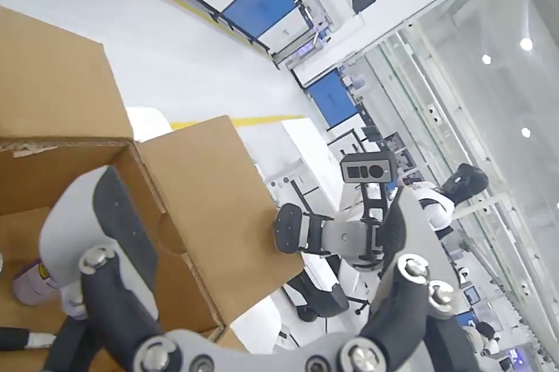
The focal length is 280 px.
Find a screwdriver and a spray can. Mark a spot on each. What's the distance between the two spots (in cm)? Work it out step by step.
Screwdriver: pixel (2, 336), depth ≈ 23.8 cm
Spray can: pixel (33, 285), depth ≈ 25.1 cm
Gap across the image ≈ 5.0 cm
Depth gap = 25.1 - 23.8 = 1.3 cm
Total distance = √(gap across the image² + depth gap²) = √(5.0² + 1.3²) = 5.2 cm
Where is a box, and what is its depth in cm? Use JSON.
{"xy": [0, 105], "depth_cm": 19.7}
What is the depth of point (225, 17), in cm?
404.8
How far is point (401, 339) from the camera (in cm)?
6.4
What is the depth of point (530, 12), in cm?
440.5
